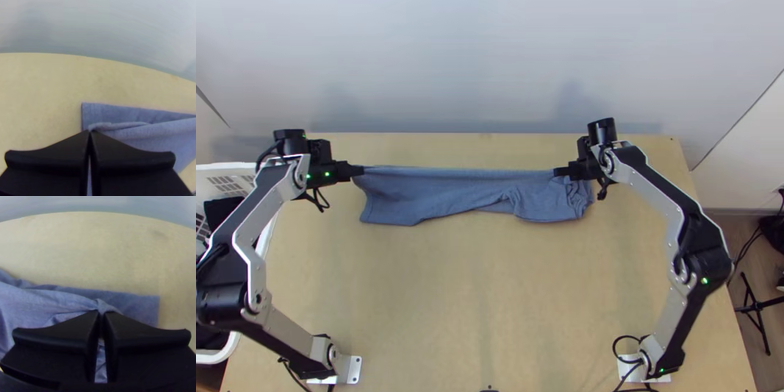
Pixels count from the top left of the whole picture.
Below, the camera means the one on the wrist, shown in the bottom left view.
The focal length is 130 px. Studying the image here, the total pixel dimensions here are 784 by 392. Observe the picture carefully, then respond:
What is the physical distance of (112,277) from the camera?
0.177 metres

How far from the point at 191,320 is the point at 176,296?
4.6 cm

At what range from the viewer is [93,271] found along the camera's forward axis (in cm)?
18.2

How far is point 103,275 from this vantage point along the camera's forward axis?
17.9cm

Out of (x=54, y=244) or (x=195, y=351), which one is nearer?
(x=195, y=351)

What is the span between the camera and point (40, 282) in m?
0.191

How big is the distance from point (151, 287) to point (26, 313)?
0.186 metres

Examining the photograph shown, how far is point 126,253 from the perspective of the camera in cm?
18.1

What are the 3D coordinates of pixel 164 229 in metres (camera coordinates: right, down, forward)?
(0.122, -0.114, 0.182)

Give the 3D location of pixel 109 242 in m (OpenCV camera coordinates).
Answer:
(0.018, -0.083, 0.189)

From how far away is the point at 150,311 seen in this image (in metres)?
0.149

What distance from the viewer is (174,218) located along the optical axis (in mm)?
275

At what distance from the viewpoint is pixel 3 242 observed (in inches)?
9.12

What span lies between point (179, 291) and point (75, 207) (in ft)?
1.253

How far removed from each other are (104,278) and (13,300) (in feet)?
0.481

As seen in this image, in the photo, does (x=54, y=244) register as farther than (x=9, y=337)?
Yes

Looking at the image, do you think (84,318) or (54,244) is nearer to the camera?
(84,318)
